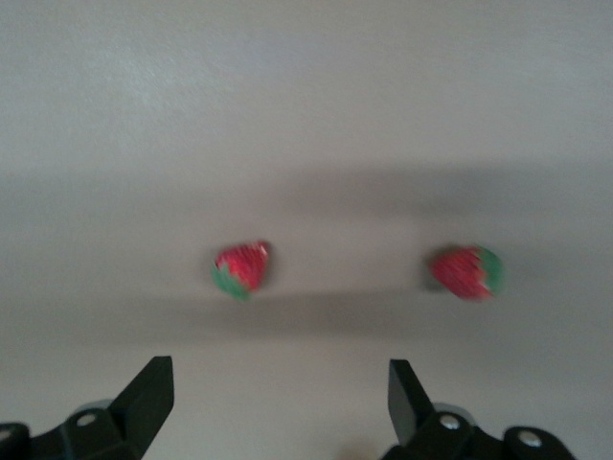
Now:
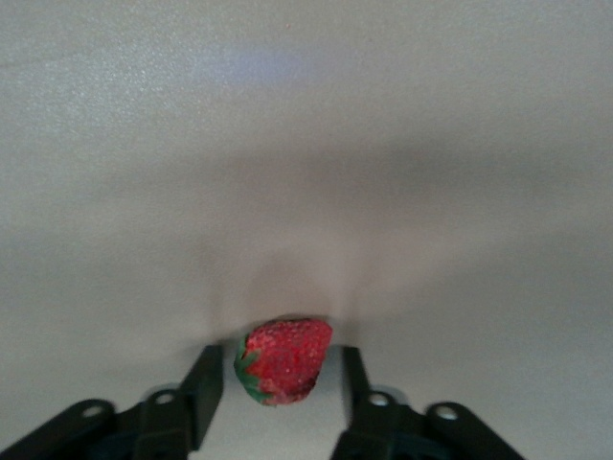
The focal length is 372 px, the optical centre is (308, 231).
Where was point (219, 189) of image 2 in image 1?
[351, 404]
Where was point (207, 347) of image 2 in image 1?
on the gripper
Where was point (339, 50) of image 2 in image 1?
[429, 361]
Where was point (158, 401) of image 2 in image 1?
on the gripper
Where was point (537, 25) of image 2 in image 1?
[523, 371]
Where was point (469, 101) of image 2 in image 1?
[483, 393]
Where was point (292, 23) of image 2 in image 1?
[411, 347]
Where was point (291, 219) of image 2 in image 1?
[382, 424]
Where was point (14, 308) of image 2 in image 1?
[222, 434]
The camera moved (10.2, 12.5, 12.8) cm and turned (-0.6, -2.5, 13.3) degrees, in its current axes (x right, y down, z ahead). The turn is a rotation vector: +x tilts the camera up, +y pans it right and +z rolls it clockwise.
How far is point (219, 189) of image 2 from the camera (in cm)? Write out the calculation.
Same point in image 1: (351, 404)
Lens distortion: small
Without the rotation = (351, 404) rotated by (0.6, 2.5, -13.3) degrees = (406, 384)
Disparity in y = 384 - 189 = 195 px
Pixels from centre = 384 - 231 = 153 px
Depth = (focal length * move down - pixels from centre * move ahead) / disparity = (372 * 12.5 - 153 * 12.8) / 195 = (4650 - 1958.4) / 195 = 2691.6 / 195 = 13.8 cm
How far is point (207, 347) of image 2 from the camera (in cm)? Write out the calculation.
Same point in image 1: it moves with the camera, so can't triangulate
Depth by eye ~ 15.2 cm
